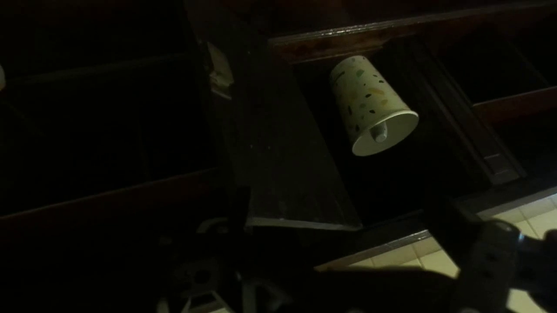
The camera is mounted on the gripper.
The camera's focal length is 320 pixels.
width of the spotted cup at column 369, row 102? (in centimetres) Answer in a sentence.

The estimated width of the spotted cup at column 369, row 102 is 7.2 cm.

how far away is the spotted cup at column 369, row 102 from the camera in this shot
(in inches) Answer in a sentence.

In camera coordinates, the spotted cup at column 369, row 102 has a depth of 14.8 in.

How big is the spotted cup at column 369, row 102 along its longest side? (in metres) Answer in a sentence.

At its longest, the spotted cup at column 369, row 102 measures roughly 0.129 m.

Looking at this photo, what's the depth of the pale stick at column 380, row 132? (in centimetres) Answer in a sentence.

The distance between the lens and the pale stick at column 380, row 132 is 35.9 cm.

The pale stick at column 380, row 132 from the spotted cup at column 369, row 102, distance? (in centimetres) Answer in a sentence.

The pale stick at column 380, row 132 and the spotted cup at column 369, row 102 sit about 4.1 cm from each other.

